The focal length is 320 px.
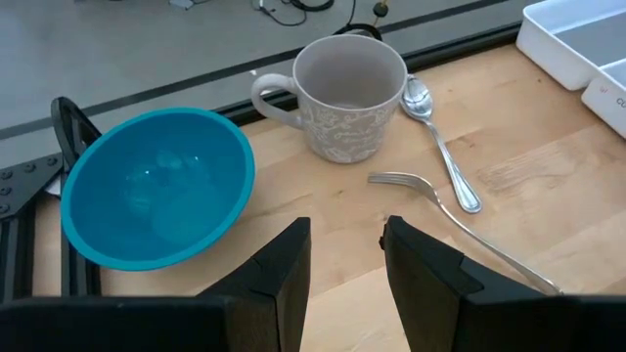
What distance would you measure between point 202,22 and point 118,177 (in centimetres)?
195.6

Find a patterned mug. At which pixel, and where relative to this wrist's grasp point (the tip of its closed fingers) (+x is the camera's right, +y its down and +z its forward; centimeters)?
(348, 98), offset (2.8, -11.1, 25.1)

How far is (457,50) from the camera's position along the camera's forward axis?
0.418m

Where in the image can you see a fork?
(460,225)

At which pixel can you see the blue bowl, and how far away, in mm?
(156,186), 306 mm

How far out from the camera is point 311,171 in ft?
1.108

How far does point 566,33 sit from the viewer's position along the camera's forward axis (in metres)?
0.449

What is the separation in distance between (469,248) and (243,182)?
0.215 metres

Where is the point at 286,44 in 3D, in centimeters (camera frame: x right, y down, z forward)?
(-16.7, -76.2, 179.0)

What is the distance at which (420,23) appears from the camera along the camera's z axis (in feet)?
6.185

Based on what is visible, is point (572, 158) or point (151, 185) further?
point (572, 158)

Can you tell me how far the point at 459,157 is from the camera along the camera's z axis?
34.5 centimetres

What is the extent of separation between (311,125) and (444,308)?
0.252 meters

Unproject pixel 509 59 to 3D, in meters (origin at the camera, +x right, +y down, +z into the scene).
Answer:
(0.263, -0.163, 0.427)

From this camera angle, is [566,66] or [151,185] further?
[566,66]

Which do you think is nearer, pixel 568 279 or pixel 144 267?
pixel 144 267

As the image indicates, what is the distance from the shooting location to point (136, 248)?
0.868ft

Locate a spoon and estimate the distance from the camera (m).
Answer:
(441, 137), 0.360 m

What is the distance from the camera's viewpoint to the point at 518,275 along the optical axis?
279mm

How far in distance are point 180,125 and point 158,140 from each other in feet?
0.082

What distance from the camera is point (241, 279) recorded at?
64mm
